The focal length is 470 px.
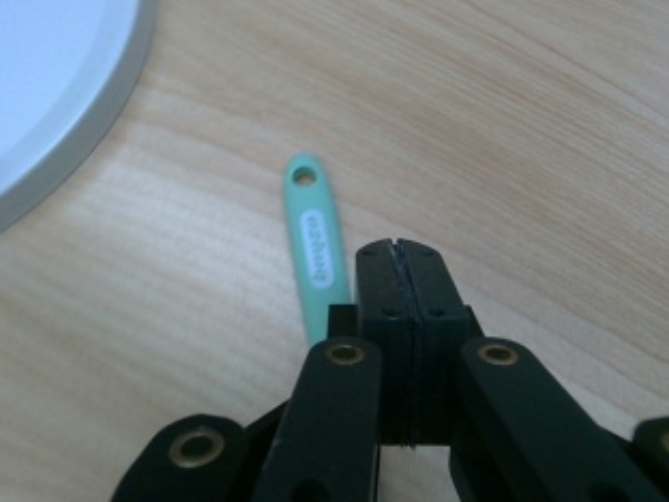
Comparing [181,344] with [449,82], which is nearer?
[181,344]

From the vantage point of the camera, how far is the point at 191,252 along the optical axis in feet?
0.47

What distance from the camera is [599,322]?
0.438 ft

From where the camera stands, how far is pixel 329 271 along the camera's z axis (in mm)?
135

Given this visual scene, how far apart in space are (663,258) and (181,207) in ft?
0.50

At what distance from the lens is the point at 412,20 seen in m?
0.17

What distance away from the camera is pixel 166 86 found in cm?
16.4

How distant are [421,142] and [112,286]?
106mm

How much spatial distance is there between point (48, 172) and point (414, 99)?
0.12 m

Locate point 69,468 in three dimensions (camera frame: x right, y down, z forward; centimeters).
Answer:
(-6.9, 5.7, 12.4)

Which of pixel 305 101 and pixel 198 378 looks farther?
pixel 305 101

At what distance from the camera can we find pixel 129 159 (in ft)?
0.51

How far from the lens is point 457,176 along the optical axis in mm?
150

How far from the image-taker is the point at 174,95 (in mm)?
163

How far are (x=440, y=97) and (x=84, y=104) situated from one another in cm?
11.7

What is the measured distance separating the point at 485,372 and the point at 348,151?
0.10 meters

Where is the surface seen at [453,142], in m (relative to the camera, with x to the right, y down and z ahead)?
(0.040, -0.036, 0.154)

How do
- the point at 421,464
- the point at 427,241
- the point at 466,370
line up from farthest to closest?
the point at 427,241 → the point at 421,464 → the point at 466,370

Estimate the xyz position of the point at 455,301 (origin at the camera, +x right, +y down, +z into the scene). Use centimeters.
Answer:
(2.2, 0.9, 8.4)

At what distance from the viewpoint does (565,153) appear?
0.15 meters

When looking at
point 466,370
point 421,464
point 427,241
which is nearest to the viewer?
point 466,370

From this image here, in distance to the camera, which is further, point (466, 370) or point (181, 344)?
point (181, 344)

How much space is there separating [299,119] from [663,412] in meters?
0.14
